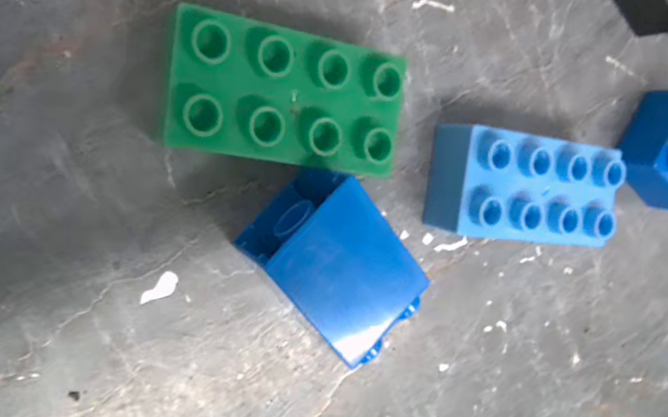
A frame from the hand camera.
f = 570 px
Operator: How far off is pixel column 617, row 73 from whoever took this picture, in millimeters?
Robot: 221 millimeters
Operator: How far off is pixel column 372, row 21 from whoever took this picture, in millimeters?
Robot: 175 millimeters
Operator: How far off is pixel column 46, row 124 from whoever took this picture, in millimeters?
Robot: 140 millimeters
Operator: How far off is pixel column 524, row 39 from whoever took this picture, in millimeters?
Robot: 200 millimeters
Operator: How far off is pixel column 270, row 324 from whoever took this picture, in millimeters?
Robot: 173 millimeters
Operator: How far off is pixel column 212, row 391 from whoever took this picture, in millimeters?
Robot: 168 millimeters
